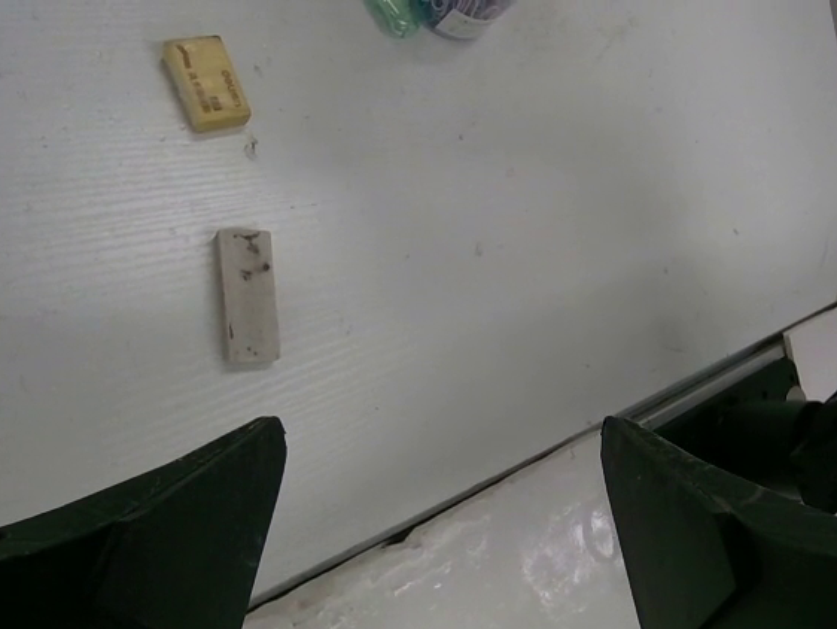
Input: Which side of the yellow eraser do I put my fingers on to slide it closer to the gripper, left or right, in the camera view?
Output: Left.
Input: Were the smudged whitish block at pixel (250, 331) exchanged with an item placed at the very middle of the picture, in which direction, right or left, would the item be carried?
Output: Left.
